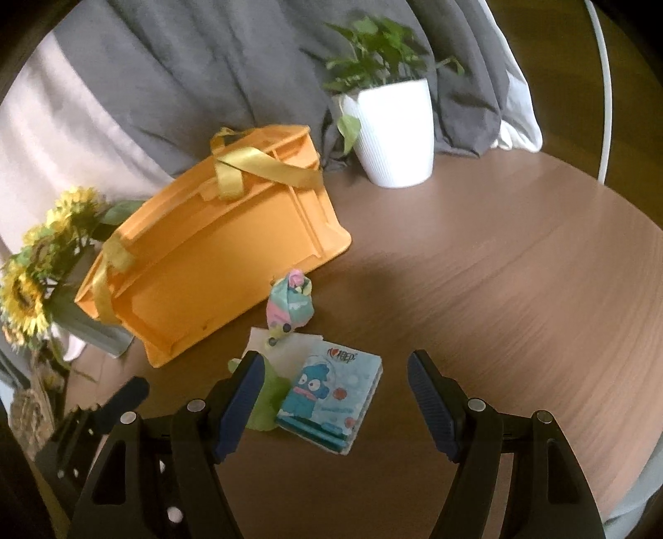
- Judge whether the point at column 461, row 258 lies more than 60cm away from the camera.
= no
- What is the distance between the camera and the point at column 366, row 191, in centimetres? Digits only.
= 36.6
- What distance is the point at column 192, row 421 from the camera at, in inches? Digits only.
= 2.5
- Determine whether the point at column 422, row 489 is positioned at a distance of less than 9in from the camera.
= yes
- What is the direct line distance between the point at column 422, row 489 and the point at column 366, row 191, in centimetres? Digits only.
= 36.8
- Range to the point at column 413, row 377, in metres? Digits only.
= 0.103
